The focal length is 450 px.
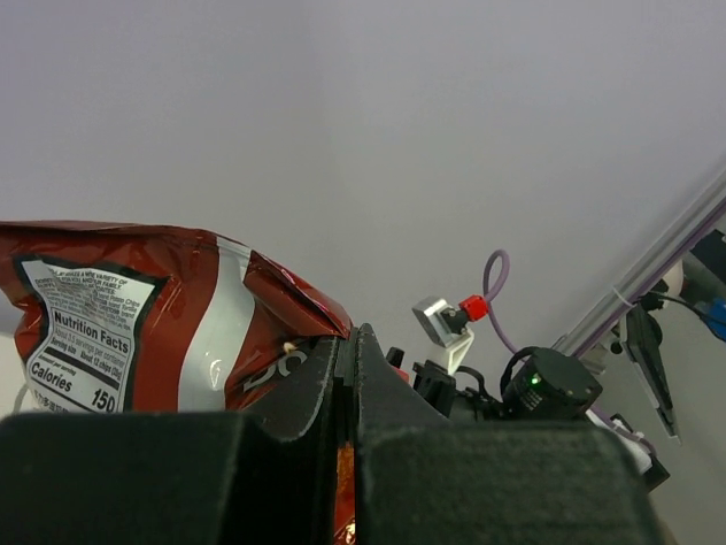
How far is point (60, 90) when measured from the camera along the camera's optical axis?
518mm

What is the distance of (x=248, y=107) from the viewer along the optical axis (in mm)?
547

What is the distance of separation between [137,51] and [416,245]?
429mm

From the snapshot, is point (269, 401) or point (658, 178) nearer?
point (269, 401)

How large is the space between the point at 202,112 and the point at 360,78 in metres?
0.195

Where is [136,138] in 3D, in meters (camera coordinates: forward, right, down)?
(0.554, -0.279, -0.165)

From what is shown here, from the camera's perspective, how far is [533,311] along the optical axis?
775 mm

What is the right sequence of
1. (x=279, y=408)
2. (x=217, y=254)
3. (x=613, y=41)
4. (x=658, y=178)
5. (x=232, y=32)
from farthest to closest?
1. (x=658, y=178)
2. (x=613, y=41)
3. (x=232, y=32)
4. (x=217, y=254)
5. (x=279, y=408)

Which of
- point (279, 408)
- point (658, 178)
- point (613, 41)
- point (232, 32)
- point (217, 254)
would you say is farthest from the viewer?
point (658, 178)

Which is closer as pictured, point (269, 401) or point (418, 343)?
point (269, 401)

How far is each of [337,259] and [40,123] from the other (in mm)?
403

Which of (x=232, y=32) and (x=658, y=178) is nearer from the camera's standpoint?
(x=232, y=32)

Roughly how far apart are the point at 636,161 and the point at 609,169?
4.2 centimetres

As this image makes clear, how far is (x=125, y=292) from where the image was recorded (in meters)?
0.150

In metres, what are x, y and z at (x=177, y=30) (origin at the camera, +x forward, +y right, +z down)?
(0.495, -0.204, -0.266)

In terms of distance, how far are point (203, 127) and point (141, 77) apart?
0.271 feet

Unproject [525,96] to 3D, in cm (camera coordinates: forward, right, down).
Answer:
(57.3, 21.0, -22.7)

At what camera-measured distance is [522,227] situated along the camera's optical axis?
0.680 meters

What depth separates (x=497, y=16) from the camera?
0.519 metres

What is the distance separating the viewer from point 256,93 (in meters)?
0.538

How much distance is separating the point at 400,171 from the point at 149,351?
507 mm

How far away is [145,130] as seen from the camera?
550mm

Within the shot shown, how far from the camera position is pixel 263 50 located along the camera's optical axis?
0.513 metres
